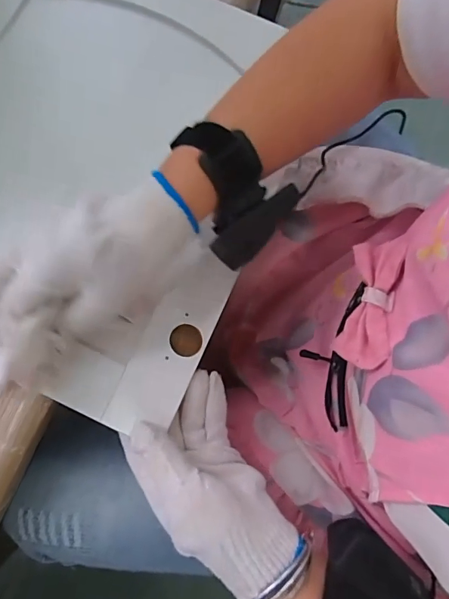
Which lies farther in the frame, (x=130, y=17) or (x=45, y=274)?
(x=130, y=17)

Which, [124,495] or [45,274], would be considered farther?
[124,495]

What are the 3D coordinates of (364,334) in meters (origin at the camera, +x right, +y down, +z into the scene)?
(0.092, 0.025, 0.311)

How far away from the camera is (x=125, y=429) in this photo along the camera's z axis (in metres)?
0.317

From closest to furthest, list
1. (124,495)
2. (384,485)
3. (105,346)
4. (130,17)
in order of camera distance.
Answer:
(384,485) < (105,346) < (124,495) < (130,17)

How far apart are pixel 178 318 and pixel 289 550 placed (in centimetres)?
17.8

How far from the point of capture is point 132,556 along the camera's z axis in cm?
38.1

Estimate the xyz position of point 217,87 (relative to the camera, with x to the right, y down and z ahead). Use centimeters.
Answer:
(-1.1, -19.8, 40.7)

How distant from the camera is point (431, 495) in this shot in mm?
234

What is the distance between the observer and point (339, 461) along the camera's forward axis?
15.09 inches

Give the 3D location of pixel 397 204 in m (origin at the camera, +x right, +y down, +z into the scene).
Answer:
(0.168, -0.094, 0.462)

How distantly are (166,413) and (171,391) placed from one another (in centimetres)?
1.7

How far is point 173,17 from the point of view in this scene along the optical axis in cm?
40.3

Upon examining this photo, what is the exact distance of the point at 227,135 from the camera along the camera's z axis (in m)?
0.273

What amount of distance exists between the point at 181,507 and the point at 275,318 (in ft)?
0.919

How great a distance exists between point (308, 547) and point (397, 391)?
13.1 cm

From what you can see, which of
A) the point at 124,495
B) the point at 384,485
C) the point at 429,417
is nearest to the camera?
the point at 429,417

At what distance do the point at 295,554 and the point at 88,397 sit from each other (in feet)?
0.584

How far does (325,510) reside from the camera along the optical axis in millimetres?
384

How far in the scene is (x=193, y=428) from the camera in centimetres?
34.3

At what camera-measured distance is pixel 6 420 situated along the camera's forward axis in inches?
12.29

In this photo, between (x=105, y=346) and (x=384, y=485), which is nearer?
(x=384, y=485)

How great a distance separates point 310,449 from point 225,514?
151mm
